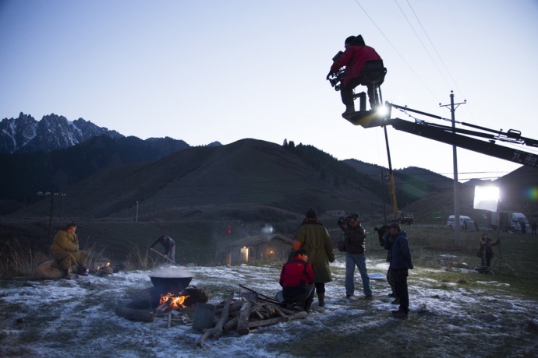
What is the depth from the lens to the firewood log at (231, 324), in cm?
561.5
